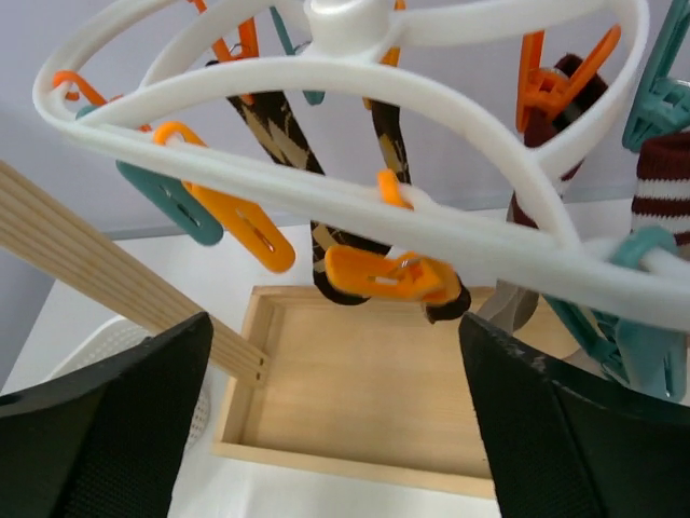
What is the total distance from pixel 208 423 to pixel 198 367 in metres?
0.527

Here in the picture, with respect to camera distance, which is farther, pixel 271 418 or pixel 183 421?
pixel 271 418

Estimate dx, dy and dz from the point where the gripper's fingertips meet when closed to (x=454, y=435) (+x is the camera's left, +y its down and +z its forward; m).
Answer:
(-0.134, 0.185, 0.351)

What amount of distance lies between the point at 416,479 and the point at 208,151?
43.4cm

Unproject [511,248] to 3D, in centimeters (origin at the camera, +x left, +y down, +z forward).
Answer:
(-3.6, -0.3, 9.1)

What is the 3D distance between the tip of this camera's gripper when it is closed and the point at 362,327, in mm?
461

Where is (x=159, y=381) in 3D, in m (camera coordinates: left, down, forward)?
(0.047, 0.030, 0.105)

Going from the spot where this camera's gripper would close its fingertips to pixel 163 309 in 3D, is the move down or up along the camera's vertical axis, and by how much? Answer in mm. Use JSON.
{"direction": "down", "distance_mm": 26}

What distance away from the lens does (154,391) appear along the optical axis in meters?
0.103

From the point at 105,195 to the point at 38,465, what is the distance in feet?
2.783

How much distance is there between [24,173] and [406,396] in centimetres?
77.1

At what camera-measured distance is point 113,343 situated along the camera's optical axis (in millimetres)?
655

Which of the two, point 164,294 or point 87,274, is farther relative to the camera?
point 164,294

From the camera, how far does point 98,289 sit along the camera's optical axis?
1.133ft

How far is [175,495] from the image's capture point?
56.3cm

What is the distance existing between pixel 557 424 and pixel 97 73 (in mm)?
655

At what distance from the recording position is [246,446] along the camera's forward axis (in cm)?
51.6

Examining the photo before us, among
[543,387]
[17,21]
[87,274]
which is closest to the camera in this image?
[543,387]

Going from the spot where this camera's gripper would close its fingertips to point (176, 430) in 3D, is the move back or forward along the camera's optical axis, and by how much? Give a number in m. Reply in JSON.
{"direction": "back", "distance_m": 0.033}

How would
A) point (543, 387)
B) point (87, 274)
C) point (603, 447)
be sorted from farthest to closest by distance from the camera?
point (87, 274) → point (543, 387) → point (603, 447)

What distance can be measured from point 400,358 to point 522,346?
1.530 ft

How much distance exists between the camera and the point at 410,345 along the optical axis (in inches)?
22.45

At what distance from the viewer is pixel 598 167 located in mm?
587

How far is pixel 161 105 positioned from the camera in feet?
0.479

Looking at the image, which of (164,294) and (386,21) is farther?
(164,294)

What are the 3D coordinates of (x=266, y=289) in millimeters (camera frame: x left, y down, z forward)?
(116, 40, 627)

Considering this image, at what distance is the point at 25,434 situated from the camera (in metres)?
0.062
